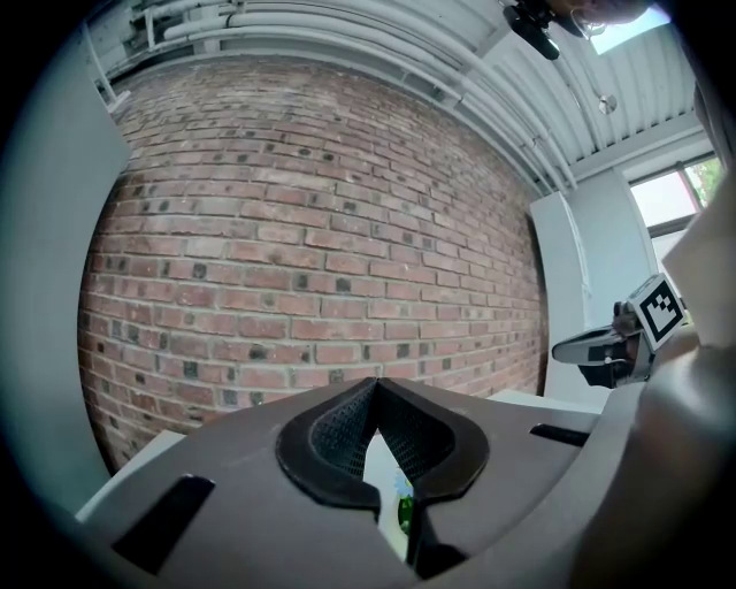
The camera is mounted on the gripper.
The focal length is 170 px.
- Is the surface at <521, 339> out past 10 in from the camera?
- yes
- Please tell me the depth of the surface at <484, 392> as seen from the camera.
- The distance from the camera to the surface at <484, 392> is 61.1 cm.
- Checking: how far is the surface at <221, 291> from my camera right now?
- The surface at <221, 291> sits 33.2 cm from the camera.
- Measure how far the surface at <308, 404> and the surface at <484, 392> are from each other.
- Taking depth into account, the surface at <308, 404> and the surface at <484, 392> are 83.4 cm apart.
